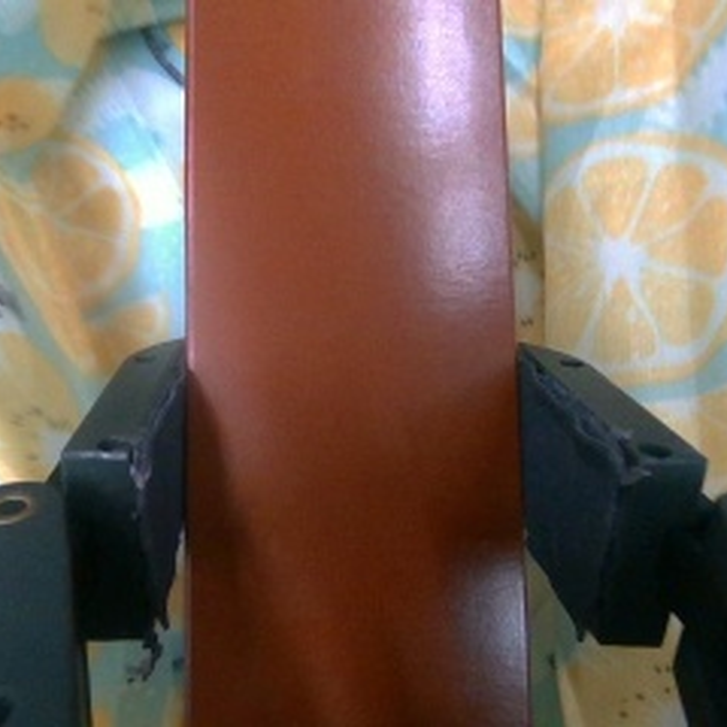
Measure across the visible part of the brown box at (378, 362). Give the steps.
Physical span ≈ 4.4 cm
Endpoints: (190, 365), (512, 361)
Apparent span = √((512 - 190)² + (365 - 361)²) = 322 px
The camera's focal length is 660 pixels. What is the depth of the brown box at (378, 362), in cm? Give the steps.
Distance = focal length × physical span / apparent span = 660 × 4.4 / 322 = 9.0 cm
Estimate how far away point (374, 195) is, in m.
0.093
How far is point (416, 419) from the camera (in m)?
0.090
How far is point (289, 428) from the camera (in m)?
0.090
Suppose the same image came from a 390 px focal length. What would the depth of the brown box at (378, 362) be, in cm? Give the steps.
Distance = focal length × physical span / apparent span = 390 × 4.4 / 322 = 5.3 cm
